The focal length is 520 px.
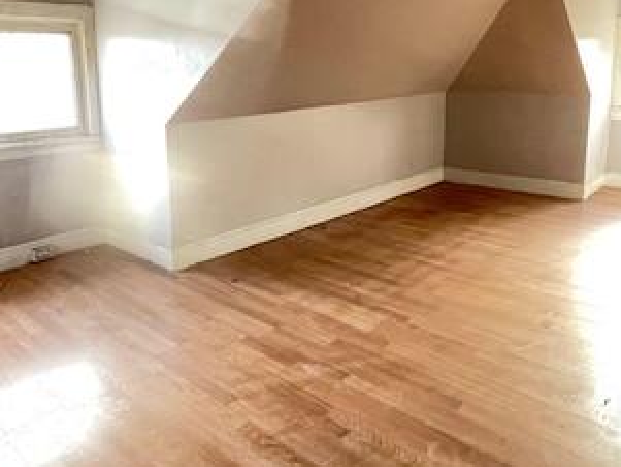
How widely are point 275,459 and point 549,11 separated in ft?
12.4

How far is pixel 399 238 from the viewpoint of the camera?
3.99 metres

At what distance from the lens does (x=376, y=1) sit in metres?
3.02

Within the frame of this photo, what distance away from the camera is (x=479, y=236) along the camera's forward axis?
4006 millimetres

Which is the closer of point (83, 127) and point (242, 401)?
point (242, 401)

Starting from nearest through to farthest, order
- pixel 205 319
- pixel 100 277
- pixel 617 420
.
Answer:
pixel 617 420
pixel 205 319
pixel 100 277

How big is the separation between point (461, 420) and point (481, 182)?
13.0 feet

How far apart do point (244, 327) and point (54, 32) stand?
2343mm

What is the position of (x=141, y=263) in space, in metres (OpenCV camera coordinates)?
(-1.13, 0.17, 3.51)

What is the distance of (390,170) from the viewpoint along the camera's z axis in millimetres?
5072

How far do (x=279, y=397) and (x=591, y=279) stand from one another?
6.89 ft

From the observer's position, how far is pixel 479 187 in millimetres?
5547

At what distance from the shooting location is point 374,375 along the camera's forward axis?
231 centimetres

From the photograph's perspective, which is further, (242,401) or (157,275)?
(157,275)

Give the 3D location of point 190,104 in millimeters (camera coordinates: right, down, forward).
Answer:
(-721, -788, 3039)

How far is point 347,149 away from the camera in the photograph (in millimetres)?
4492

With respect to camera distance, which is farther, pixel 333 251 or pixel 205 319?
pixel 333 251

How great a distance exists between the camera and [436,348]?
251 cm

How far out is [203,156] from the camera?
133 inches

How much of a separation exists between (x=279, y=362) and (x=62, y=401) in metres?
0.88

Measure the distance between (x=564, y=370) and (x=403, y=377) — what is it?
0.68 metres

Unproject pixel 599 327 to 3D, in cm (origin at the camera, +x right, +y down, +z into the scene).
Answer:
(140, 43, 268)

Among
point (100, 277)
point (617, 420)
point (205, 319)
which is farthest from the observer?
point (100, 277)
